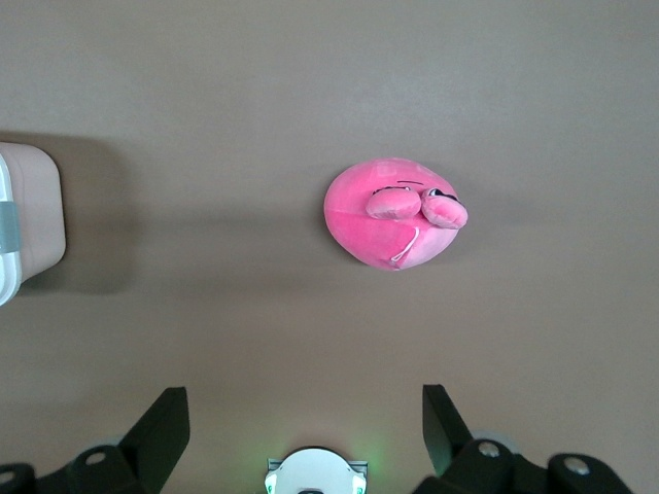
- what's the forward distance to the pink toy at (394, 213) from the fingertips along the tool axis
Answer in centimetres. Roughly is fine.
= 27
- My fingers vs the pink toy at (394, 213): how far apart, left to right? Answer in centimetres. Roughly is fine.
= right by 8
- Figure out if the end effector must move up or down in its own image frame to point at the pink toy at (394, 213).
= up
